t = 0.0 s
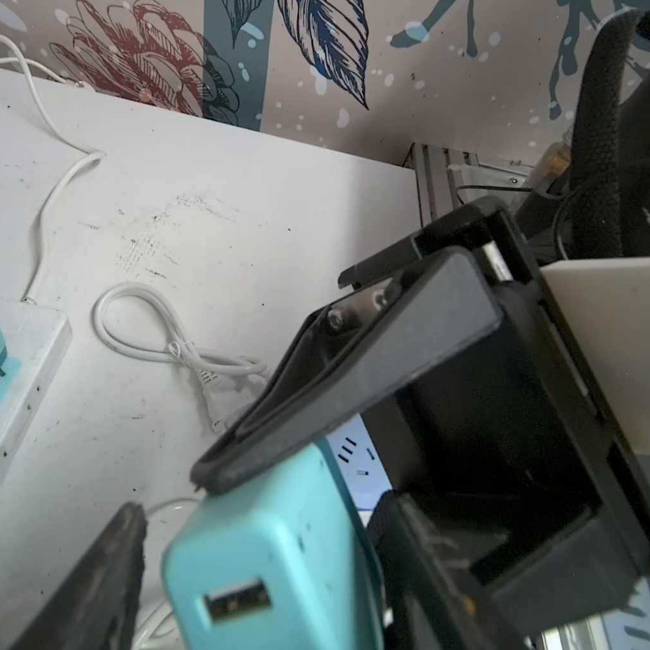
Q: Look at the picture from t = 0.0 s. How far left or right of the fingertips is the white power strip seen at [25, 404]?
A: 6.0 inches to the left
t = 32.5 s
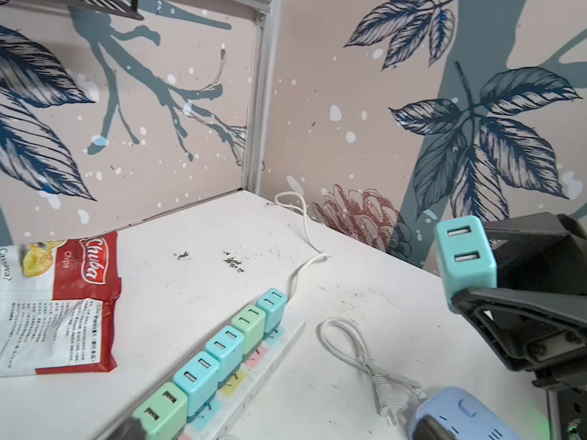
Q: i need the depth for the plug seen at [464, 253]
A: Roughly 7.1 inches
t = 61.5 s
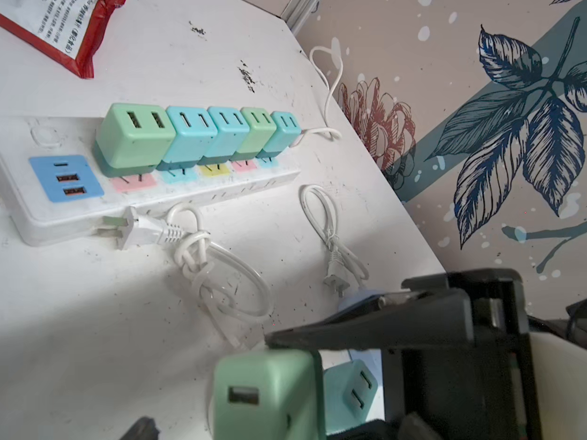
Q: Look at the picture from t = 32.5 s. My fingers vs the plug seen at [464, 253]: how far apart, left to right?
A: 4.3 inches to the right
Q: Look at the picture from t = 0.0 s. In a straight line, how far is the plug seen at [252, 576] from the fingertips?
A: Roughly 1.0 inches
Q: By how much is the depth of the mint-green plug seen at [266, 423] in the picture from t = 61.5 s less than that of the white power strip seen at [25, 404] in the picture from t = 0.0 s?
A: 7.1 inches
